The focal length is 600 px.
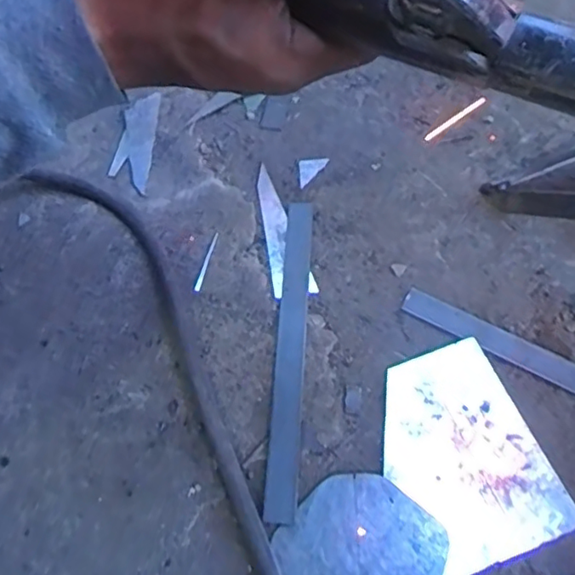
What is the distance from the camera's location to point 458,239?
0.55 m

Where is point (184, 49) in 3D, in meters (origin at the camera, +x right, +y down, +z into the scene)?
(-0.040, -0.093, 0.233)

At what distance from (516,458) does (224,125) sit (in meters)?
0.43

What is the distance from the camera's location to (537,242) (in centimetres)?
54.3

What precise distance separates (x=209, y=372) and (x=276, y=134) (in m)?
0.27

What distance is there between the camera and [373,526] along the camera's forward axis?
421 mm

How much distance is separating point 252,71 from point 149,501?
0.33 m

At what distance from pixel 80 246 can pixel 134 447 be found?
209mm

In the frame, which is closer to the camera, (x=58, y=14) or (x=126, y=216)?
(x=58, y=14)

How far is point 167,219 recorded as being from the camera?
1.884 feet

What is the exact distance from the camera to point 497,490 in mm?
431

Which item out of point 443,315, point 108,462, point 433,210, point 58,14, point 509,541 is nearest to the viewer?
point 58,14

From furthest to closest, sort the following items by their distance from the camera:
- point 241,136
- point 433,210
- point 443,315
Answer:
point 241,136
point 433,210
point 443,315

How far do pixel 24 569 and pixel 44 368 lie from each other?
156 millimetres

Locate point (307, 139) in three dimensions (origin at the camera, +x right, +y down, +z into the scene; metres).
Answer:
(0.021, -0.153, 0.622)

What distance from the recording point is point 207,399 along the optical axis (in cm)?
47.1

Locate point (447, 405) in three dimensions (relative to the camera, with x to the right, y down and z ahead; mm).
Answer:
(125, 92, 466)

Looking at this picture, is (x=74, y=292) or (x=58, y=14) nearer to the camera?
(x=58, y=14)

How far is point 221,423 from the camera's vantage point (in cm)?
46.0

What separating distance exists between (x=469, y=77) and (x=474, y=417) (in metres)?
0.31

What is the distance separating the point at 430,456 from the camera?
44.5 cm

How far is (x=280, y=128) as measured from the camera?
634mm

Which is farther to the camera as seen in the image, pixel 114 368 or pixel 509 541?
pixel 114 368
